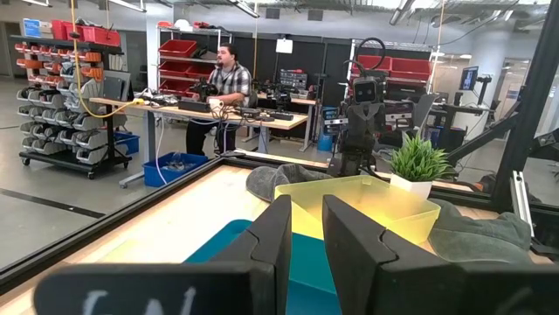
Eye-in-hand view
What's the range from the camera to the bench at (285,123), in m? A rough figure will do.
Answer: 2.3 metres
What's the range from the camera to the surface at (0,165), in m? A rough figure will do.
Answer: 3.2 metres
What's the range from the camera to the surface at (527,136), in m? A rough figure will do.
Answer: 0.7 metres
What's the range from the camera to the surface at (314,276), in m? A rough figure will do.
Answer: 0.4 metres
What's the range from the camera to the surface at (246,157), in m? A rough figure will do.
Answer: 0.9 metres
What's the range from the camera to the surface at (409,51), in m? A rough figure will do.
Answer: 4.2 metres
